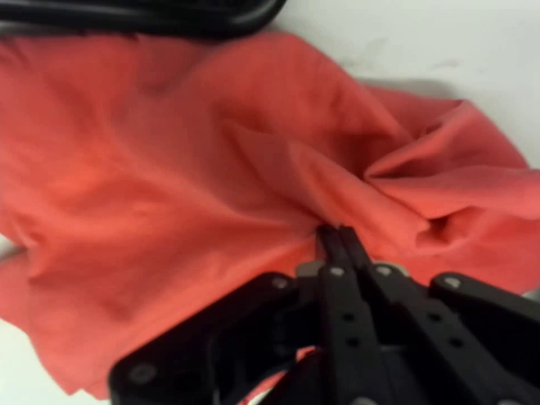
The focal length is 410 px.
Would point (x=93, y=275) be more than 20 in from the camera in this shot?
no
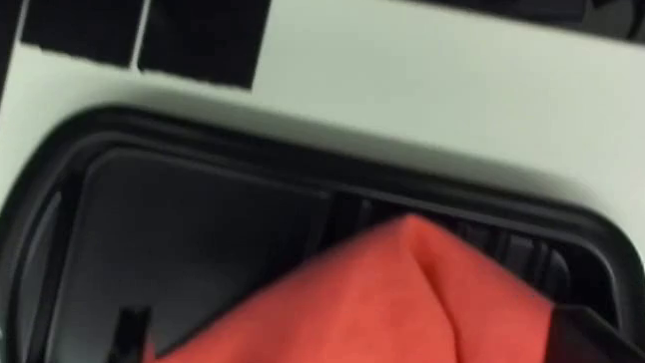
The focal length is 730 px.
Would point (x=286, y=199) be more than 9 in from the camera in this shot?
yes
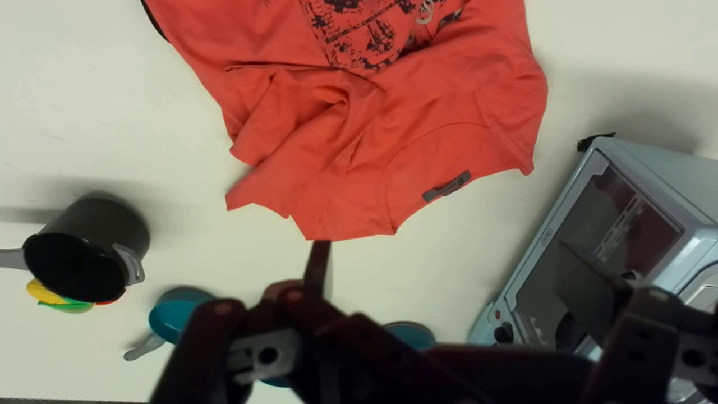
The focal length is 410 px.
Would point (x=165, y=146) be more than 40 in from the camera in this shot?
no
